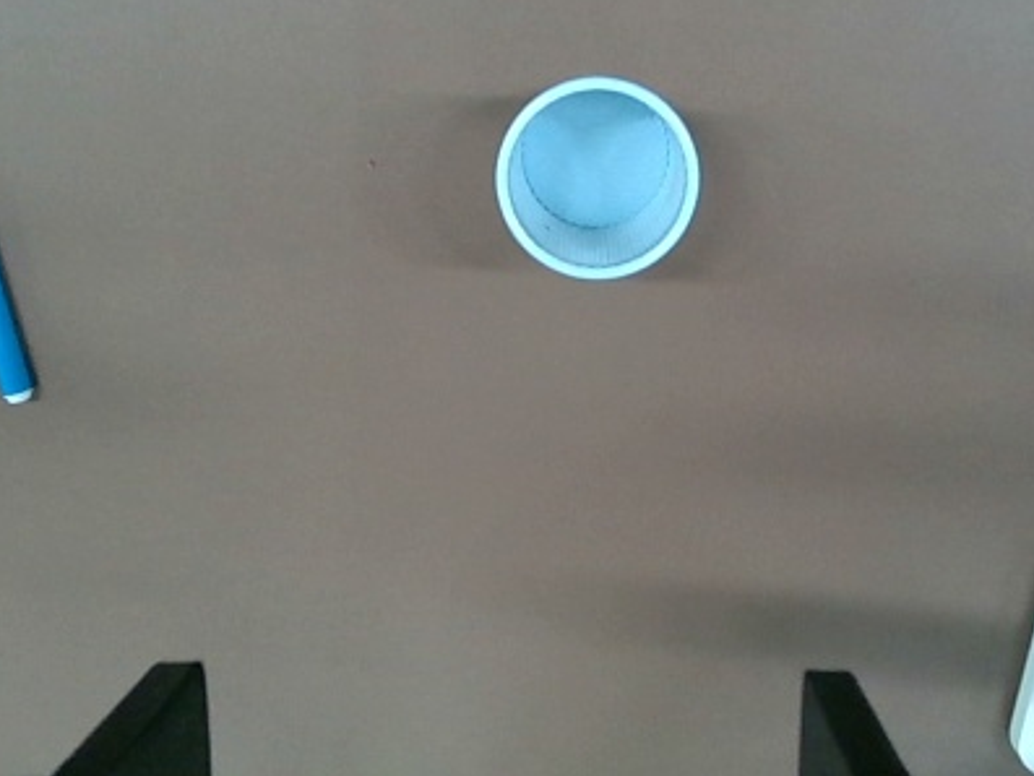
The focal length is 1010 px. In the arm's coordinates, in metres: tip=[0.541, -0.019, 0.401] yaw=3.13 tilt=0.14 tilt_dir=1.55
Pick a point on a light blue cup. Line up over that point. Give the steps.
Light blue cup: at (595, 170)
Spot straight below the gripper: (555, 243)
Gap right in the image: about 0.023 m
Gap up in the image: about 0.040 m
Image right, in the arm's axes = (cos(yaw), sin(yaw)) = (cos(3.13), sin(3.13)) = (-1.000, 0.012)
Image up, in the arm's axes = (-sin(yaw), cos(yaw)) = (-0.012, -1.000)
Move = gap right * image right + gap up * image up = 0.023 * (-1.000, 0.012) + 0.040 * (-0.012, -1.000) = (-0.023, -0.040) m
Target = tip + move = (0.541, -0.019) + (-0.023, -0.040) = (0.518, -0.059) m
Length of the move = sqrt((-0.023)^2 + (-0.040)^2) = 0.046 m
Lined up already (within 0.02 m)? 0.046 >= 0.02, so no
